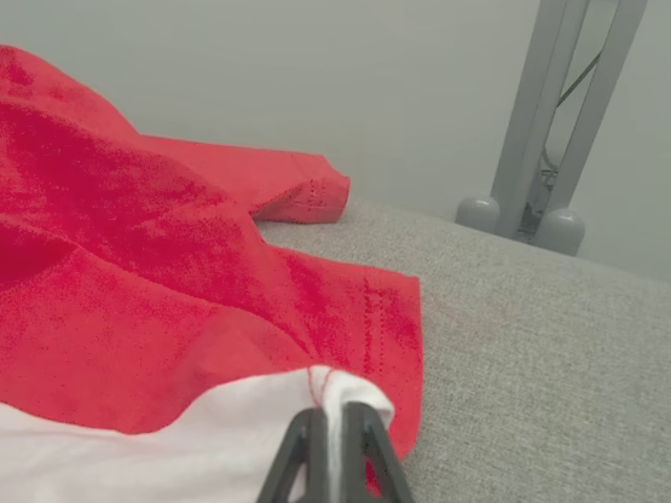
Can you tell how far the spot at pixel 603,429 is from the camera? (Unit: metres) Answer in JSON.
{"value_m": 0.173}
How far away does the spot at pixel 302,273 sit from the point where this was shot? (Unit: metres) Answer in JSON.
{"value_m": 0.200}
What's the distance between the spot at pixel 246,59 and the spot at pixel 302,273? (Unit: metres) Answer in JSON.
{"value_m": 0.422}
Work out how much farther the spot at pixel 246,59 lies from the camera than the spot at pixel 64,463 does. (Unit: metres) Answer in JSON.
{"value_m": 0.450}
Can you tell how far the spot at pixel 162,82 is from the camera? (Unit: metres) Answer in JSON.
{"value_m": 0.617}
